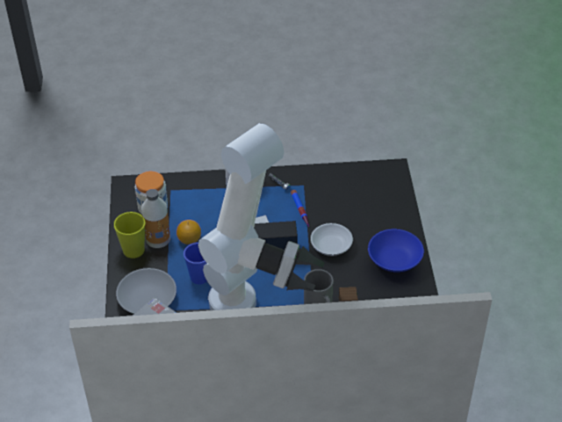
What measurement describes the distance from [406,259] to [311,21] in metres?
1.978

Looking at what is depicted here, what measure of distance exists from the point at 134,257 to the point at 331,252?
1.672 ft

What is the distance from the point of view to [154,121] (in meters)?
4.085

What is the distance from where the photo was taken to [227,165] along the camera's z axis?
222.5 centimetres

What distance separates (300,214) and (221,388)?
686 mm

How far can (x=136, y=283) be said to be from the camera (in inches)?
106.97

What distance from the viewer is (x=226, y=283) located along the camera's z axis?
2.527 meters

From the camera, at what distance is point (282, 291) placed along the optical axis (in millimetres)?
2709

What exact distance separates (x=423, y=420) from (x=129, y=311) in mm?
752

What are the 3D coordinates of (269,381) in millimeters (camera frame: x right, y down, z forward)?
(-26, 370, 2331)

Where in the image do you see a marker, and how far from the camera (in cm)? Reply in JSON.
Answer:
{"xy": [299, 206], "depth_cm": 289.3}

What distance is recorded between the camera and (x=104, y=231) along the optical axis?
12.118 feet

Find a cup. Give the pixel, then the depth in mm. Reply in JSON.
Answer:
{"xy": [195, 264], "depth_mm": 2655}

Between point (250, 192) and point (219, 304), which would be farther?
point (219, 304)

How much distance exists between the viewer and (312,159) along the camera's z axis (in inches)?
154.88

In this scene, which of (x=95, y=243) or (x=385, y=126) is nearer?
(x=95, y=243)

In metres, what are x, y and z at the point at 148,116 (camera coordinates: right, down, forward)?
(-0.504, -0.360, 4.106)

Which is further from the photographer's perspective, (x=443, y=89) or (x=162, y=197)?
(x=443, y=89)

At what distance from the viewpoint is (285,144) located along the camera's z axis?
13.093 feet
